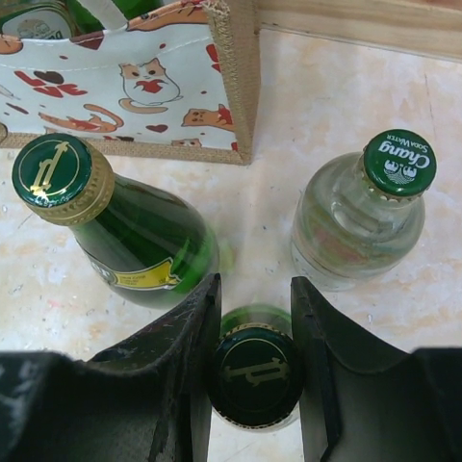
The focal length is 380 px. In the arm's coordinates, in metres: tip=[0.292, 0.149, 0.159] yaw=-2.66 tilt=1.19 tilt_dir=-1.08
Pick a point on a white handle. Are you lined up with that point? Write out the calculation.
White handle: pixel (109, 18)
Spot straight below the gripper: (264, 320)
Offset right in the image ≈ -0.066 m
Offset up in the image ≈ 0.115 m
Image right, in the arm's axes = (cos(yaw), sin(yaw)) = (cos(-2.66), sin(-2.66)) = (-0.886, -0.463)
Image up, in the arm's axes = (-sin(yaw), cos(yaw)) = (0.463, -0.886)
Move = offset right × image right + offset up × image up = -0.066 × (-0.886, -0.463) + 0.115 × (0.463, -0.886) = (0.112, -0.071) m
Target = tip + move = (0.292, 0.149) + (0.112, -0.071) = (0.404, 0.078) m
Length of the move = √(0.112² + (-0.071)²) = 0.133 m
Lined up (within 0.02 m)? 0.133 ≥ 0.02, so no
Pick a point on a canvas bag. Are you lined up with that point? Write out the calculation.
Canvas bag: pixel (165, 84)
Spot straight below the gripper: (264, 320)
Offset right in the image ≈ -0.057 m
Offset up in the image ≈ 0.127 m
Image right, in the arm's axes = (cos(yaw), sin(yaw)) = (cos(-2.66), sin(-2.66)) = (-0.886, -0.463)
Image up, in the arm's axes = (-sin(yaw), cos(yaw)) = (0.463, -0.886)
Move = offset right × image right + offset up × image up = -0.057 × (-0.886, -0.463) + 0.127 × (0.463, -0.886) = (0.109, -0.086) m
Target = tip + move = (0.292, 0.149) + (0.109, -0.086) = (0.401, 0.063) m
Length of the move = √(0.109² + (-0.086)²) = 0.139 m
Lined up (within 0.02 m)? 0.139 ≥ 0.02, so no
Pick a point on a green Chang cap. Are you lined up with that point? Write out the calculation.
Green Chang cap: pixel (399, 166)
Spot straight below the gripper: (264, 320)
Offset right in the image ≈ 0.051 m
Offset up in the image ≈ 0.038 m
Image right, in the arm's axes = (cos(yaw), sin(yaw)) = (cos(-2.66), sin(-2.66)) = (-0.886, -0.463)
Image up, in the arm's axes = (-sin(yaw), cos(yaw)) = (0.463, -0.886)
Move = offset right × image right + offset up × image up = 0.051 × (-0.886, -0.463) + 0.038 × (0.463, -0.886) = (-0.028, -0.057) m
Target = tip + move = (0.292, 0.149) + (-0.028, -0.057) = (0.264, 0.092) m
Length of the move = √((-0.028)² + (-0.057)²) = 0.064 m
Lined up (within 0.02 m)? 0.064 ≥ 0.02, so no
